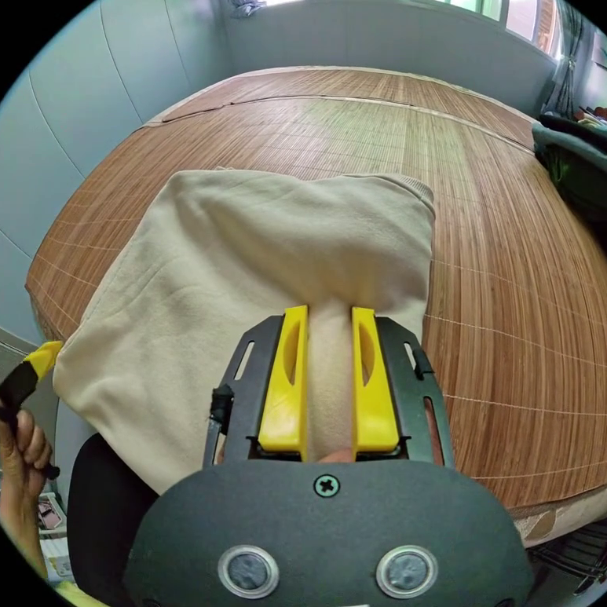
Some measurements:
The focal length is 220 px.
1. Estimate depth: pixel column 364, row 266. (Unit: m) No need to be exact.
about 0.15 metres
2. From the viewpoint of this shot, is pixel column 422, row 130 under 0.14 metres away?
nope
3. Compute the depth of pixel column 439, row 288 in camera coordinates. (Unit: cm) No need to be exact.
about 19 centimetres
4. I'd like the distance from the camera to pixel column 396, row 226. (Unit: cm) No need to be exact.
about 15 centimetres
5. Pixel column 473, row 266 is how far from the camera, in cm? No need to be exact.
about 20 centimetres
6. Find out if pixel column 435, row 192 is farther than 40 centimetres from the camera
nope
